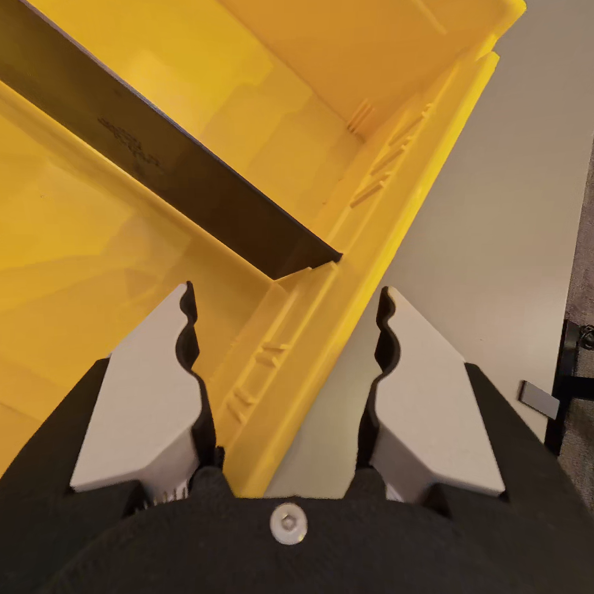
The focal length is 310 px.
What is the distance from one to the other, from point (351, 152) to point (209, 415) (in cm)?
20.9

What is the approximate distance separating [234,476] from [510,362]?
257 mm

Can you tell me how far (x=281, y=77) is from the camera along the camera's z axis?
0.702 ft

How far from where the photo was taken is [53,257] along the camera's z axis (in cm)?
15.7

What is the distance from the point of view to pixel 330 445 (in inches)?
7.73

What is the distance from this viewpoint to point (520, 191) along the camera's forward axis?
292 millimetres

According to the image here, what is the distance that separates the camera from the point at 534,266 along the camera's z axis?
286 millimetres

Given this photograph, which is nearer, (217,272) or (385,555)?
(385,555)

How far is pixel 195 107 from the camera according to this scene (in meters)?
0.191

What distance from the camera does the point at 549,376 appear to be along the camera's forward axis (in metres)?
0.276

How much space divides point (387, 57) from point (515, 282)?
0.208 meters

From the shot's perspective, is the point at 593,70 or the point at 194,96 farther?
the point at 593,70

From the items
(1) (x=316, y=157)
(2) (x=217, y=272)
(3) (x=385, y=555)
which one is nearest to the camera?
(3) (x=385, y=555)

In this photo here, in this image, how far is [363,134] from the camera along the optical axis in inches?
8.88

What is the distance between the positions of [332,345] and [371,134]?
0.178 meters

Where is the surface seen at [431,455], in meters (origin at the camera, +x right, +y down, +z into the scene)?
(0.028, 0.034, 0.063)

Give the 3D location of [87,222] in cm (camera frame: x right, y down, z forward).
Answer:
(-11.5, -4.0, 16.5)

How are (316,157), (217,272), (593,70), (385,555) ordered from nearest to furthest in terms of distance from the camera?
1. (385,555)
2. (217,272)
3. (316,157)
4. (593,70)

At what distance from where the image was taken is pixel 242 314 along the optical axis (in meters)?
0.186

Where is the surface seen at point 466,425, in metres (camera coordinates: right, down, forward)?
(0.039, 0.030, 0.070)

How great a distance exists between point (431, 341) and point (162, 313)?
0.296ft

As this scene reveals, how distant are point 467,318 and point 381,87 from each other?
178mm
